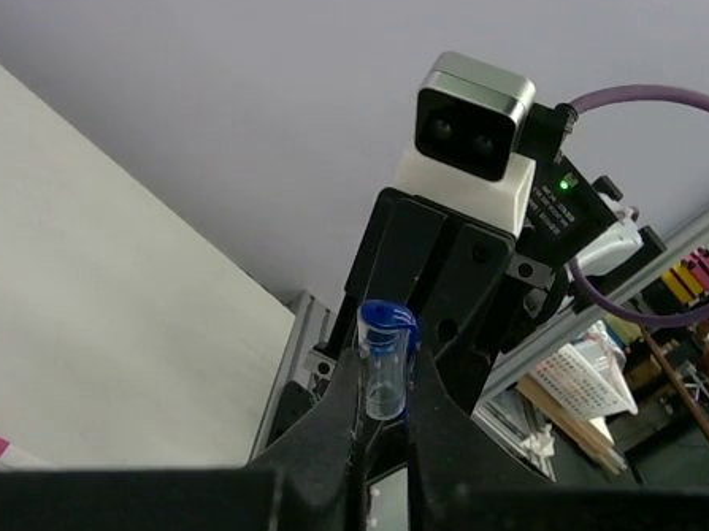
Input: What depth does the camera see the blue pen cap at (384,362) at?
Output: Its depth is about 0.129 m.
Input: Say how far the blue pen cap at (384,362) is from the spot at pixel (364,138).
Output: roughly 0.682 m
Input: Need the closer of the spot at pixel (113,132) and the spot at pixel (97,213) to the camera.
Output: Looks like the spot at pixel (97,213).
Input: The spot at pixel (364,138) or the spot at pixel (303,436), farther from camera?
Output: The spot at pixel (364,138) is further.
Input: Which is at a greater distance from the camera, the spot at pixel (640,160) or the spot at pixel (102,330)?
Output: Looks like the spot at pixel (640,160).
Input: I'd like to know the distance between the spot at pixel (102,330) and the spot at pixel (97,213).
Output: Best guess: 0.161 m.
